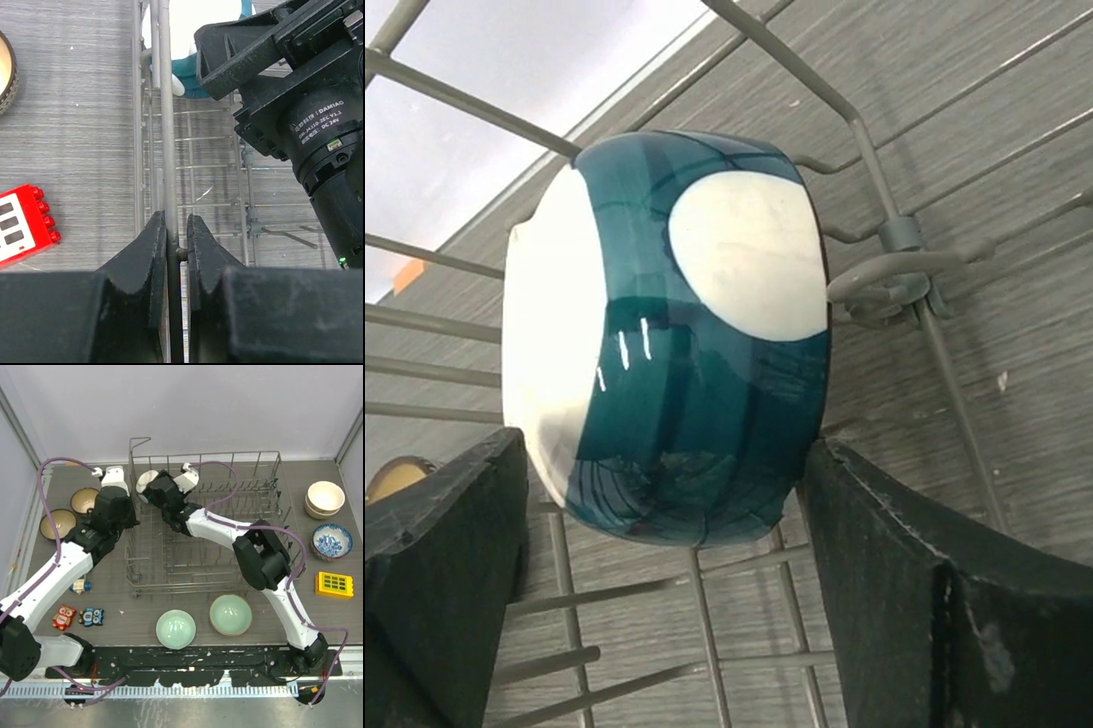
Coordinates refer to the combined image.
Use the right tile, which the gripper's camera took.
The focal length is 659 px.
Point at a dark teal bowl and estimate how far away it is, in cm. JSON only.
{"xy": [697, 364], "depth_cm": 12.7}
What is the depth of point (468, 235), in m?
0.46
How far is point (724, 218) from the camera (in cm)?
13.3
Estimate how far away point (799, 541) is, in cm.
24.4
